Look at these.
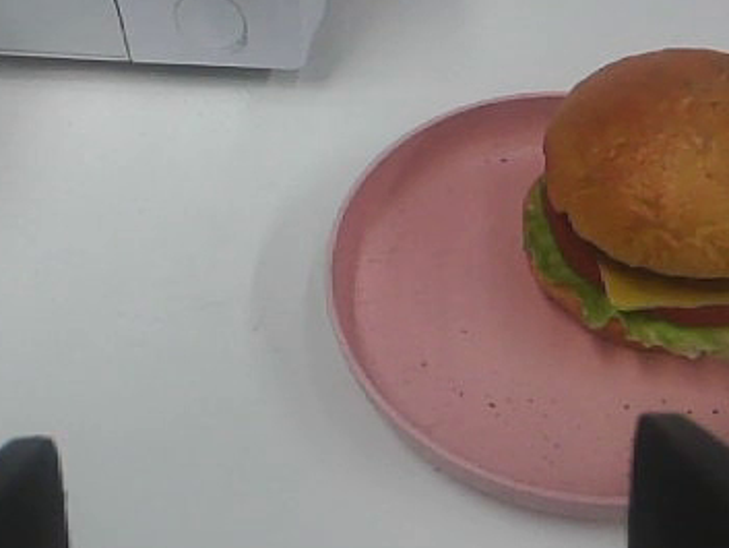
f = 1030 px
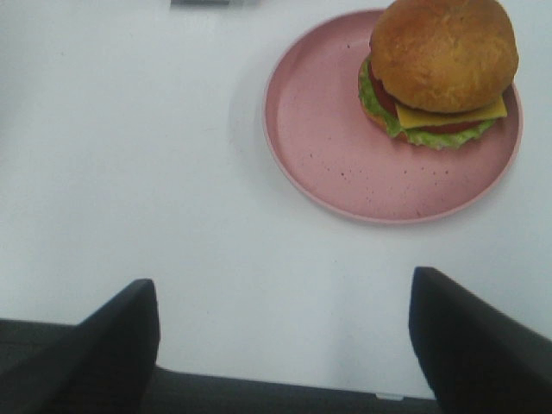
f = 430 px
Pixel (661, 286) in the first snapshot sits 15.6in from the camera.
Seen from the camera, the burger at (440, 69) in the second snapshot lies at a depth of 11.8in.
